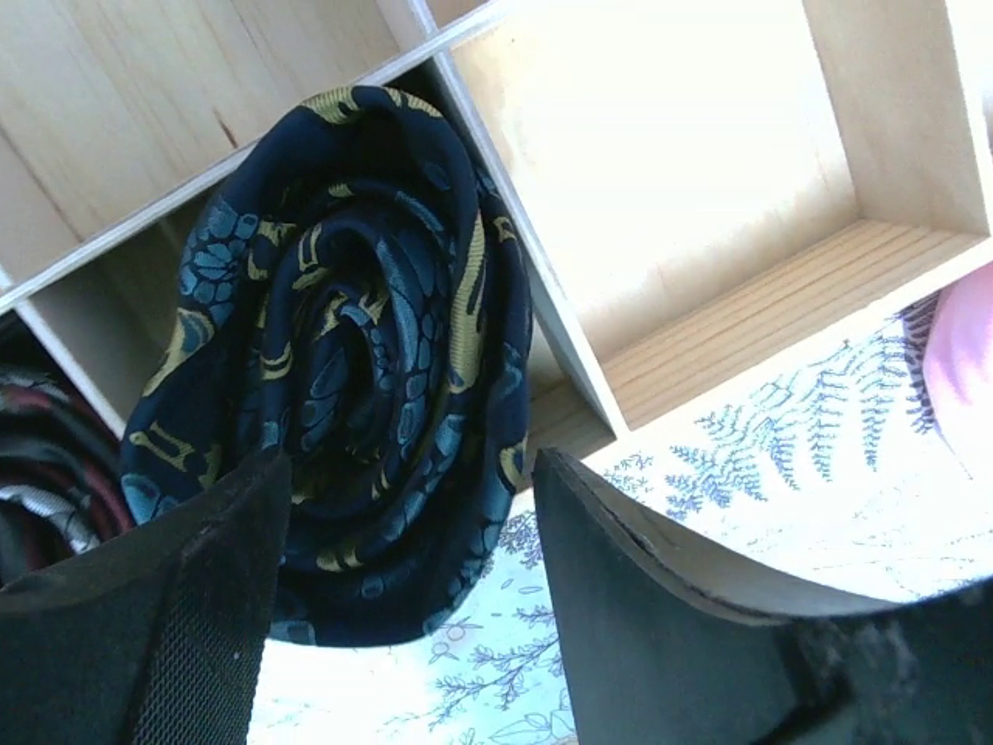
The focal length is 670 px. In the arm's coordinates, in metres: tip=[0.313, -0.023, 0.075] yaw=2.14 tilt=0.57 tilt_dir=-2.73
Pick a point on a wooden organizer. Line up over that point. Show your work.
Wooden organizer: pixel (716, 171)
Spot straight below the gripper: (414, 462)
Error right in the picture: about 0.101 m
Error up in the picture: about 0.061 m
Picture right, in the arm's axes = (cos(yaw), sin(yaw)) = (cos(2.14), sin(2.14)) = (-0.539, 0.842)
Picture up, in the arm's axes = (-sin(yaw), cos(yaw)) = (-0.842, -0.539)
Move = error right * picture right + error up * picture up = 0.101 * (-0.539, 0.842) + 0.061 * (-0.842, -0.539) = (-0.106, 0.052) m
New position = tip + move = (0.313, -0.023) + (-0.106, 0.052) = (0.207, 0.029) m
Distance to move = sqrt((-0.106)^2 + 0.052^2) = 0.118 m
Lined up already (within 0.02 m)? 0.118 >= 0.02, so no
